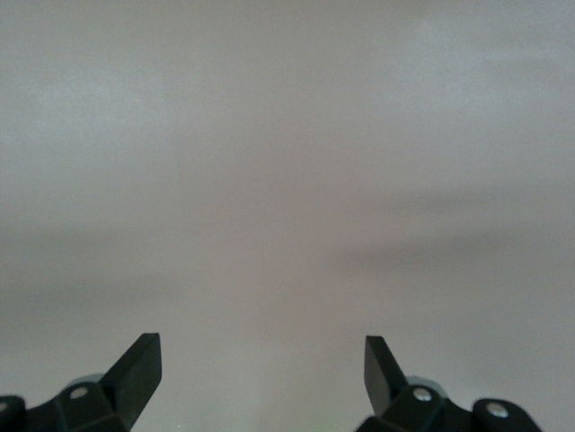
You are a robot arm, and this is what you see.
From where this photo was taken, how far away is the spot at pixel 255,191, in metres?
0.499 m
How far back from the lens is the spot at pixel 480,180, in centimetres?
50.1 cm
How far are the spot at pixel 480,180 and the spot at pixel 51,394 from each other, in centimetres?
74.1 cm
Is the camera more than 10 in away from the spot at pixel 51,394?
yep
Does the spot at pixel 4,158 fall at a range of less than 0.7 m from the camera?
yep
